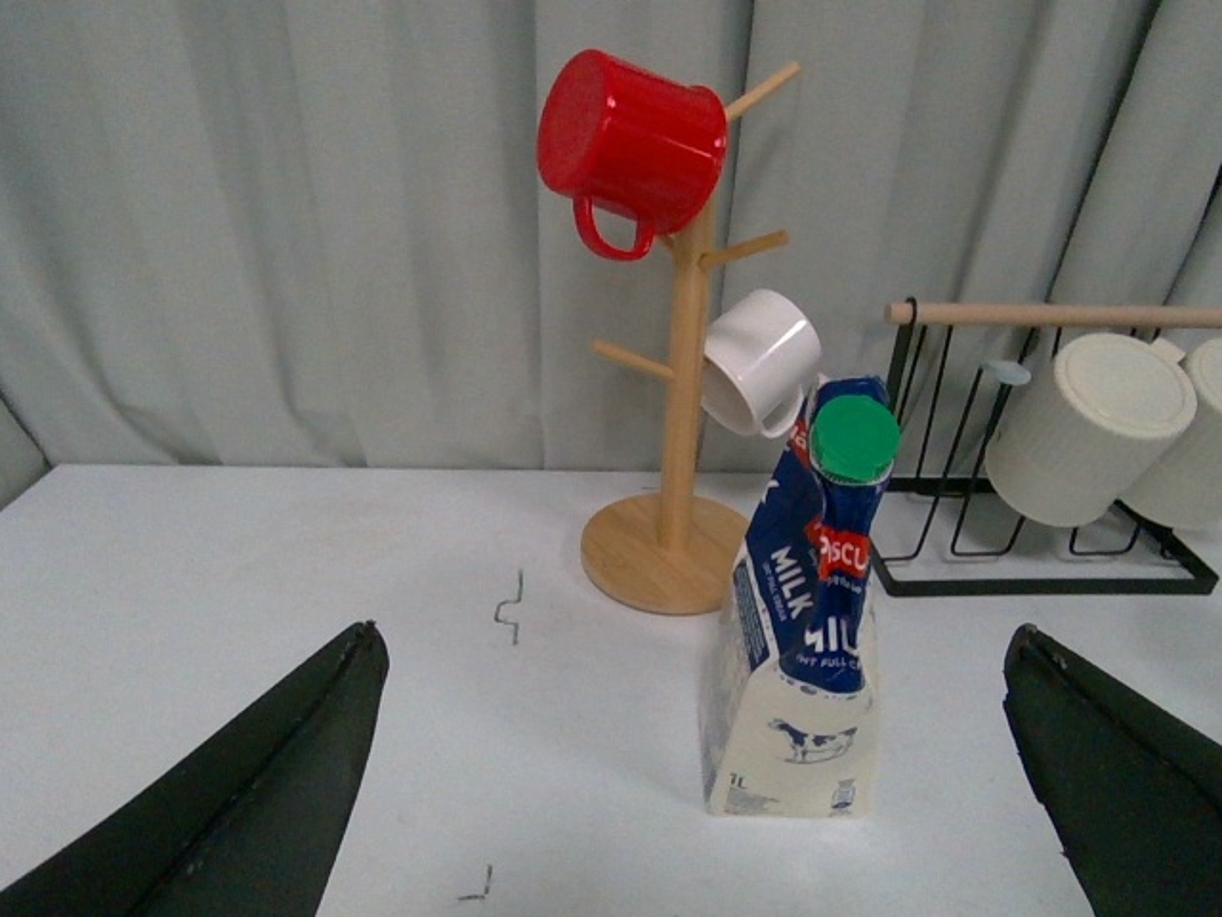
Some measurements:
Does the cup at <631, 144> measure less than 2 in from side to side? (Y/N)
N
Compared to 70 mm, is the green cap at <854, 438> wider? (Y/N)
N
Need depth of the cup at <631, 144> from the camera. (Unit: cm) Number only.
34.7
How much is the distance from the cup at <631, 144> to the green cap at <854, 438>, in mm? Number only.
176
